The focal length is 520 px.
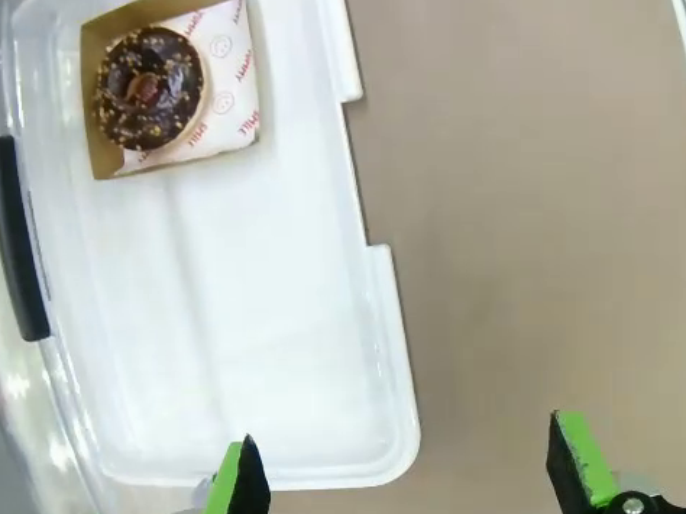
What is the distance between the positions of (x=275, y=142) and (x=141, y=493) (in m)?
0.347

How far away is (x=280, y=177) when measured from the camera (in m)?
0.370

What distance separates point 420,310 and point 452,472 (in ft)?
0.445

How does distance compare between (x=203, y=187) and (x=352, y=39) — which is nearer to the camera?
(x=352, y=39)

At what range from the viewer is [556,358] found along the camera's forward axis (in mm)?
357

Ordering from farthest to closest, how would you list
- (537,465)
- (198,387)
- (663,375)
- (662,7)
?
(198,387) > (537,465) > (663,375) > (662,7)

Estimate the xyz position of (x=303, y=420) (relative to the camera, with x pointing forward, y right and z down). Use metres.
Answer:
(0.395, -0.031, 0.127)

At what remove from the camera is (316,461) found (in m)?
0.388

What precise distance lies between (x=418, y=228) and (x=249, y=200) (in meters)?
0.123

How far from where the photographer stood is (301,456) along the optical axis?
393 millimetres

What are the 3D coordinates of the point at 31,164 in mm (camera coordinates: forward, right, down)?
(406, -277, -85)

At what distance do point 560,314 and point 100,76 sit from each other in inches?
15.07

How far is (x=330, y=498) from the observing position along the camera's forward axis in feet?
1.331

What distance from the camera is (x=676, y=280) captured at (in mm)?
332

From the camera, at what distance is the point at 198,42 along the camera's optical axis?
35.5 centimetres

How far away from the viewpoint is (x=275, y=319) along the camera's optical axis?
386mm

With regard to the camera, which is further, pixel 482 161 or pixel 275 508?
pixel 275 508

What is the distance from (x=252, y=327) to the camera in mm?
391

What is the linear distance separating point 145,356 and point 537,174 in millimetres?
339

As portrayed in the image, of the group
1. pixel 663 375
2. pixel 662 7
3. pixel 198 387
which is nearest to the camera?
pixel 662 7

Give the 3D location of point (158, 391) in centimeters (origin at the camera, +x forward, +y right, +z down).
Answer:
(41.7, -15.8, 11.3)

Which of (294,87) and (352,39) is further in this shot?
(294,87)

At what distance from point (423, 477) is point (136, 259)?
0.288 meters
